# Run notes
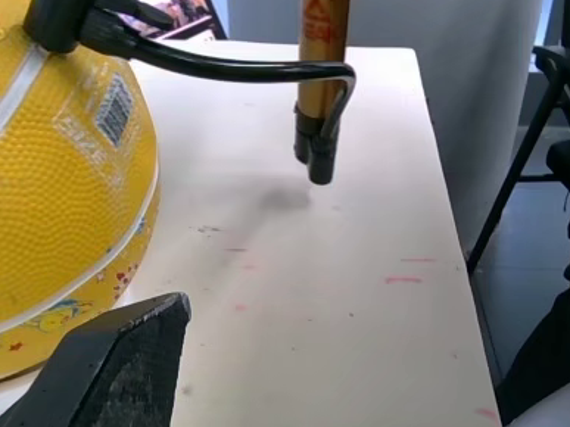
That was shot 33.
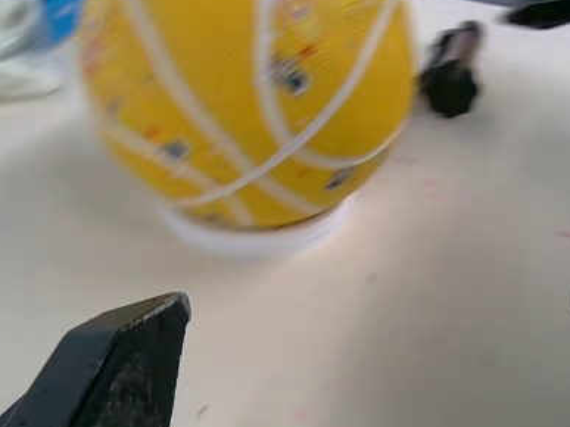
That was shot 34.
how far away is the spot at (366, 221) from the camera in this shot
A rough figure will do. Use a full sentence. From the viewpoint of this photo, the spot at (366, 221) is 33 cm away.
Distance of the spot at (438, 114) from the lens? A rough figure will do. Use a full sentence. From the look of it, the spot at (438, 114) is 45 cm from the camera.
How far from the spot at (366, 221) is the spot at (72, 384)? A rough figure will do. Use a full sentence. In the real scene, the spot at (72, 384) and the spot at (366, 221) are separated by 27 cm, point to point.
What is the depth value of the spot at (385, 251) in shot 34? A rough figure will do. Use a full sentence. From where the picture was taken, the spot at (385, 251) in shot 34 is about 31 cm away.
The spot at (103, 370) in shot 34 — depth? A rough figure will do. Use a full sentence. From where the picture was taken, the spot at (103, 370) in shot 34 is about 7 cm away.
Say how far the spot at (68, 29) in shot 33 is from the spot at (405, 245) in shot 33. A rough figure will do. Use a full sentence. The estimated distance from the spot at (405, 245) in shot 33 to the spot at (68, 29) in shot 33 is 21 cm.
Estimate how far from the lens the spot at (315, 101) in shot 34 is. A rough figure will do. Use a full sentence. The spot at (315, 101) in shot 34 has a depth from the camera of 24 cm.
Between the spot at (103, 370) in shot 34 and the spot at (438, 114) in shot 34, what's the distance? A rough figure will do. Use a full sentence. The 3D distance between the spot at (103, 370) in shot 34 and the spot at (438, 114) in shot 34 comes to 41 cm.
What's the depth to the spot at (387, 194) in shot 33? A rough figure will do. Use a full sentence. The spot at (387, 194) in shot 33 appears at a camera distance of 38 cm.
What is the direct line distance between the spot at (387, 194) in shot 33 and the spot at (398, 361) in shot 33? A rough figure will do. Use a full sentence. The actual distance between the spot at (387, 194) in shot 33 and the spot at (398, 361) in shot 33 is close to 15 cm.
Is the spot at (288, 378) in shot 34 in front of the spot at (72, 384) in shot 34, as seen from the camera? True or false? false
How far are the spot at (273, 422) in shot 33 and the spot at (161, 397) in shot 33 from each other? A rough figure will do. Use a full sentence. Measured in 3D, the distance from the spot at (273, 422) in shot 33 to the spot at (161, 397) in shot 33 is 15 cm.
